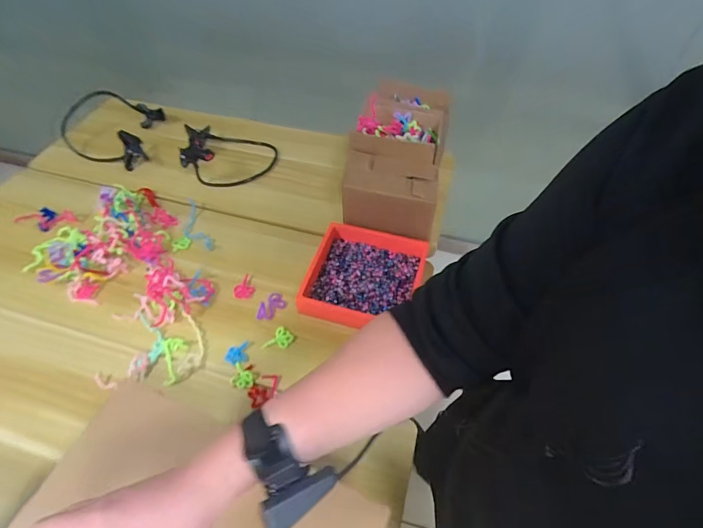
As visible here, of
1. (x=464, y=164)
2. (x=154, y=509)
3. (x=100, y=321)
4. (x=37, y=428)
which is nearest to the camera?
(x=154, y=509)

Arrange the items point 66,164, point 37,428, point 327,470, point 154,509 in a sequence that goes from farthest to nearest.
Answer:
point 66,164 → point 37,428 → point 327,470 → point 154,509

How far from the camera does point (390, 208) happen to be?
0.922 meters

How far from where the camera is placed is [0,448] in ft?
2.440

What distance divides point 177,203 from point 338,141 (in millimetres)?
559

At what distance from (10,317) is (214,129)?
930 millimetres

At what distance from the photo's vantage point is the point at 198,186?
1.237 metres

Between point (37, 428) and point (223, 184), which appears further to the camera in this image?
point (223, 184)

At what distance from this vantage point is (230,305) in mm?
938

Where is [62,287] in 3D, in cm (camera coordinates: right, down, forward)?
(-69.9, 5.6, 96.4)

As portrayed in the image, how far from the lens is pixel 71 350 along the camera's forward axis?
871mm

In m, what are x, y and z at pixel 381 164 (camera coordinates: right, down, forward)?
(0.074, -0.244, 0.980)

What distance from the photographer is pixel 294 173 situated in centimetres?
123.4

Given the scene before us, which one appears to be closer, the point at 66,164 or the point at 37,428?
the point at 37,428

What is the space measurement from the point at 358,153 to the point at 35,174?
109.0 cm

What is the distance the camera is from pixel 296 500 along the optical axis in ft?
1.152

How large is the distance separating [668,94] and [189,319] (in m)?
0.878

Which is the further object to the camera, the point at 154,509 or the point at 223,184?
the point at 223,184

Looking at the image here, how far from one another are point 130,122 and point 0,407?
1.038 metres

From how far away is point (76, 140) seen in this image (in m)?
1.425

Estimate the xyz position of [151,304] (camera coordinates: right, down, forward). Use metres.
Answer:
(-0.444, 0.089, 0.884)

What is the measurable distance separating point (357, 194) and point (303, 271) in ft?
0.755

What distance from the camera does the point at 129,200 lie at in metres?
1.093
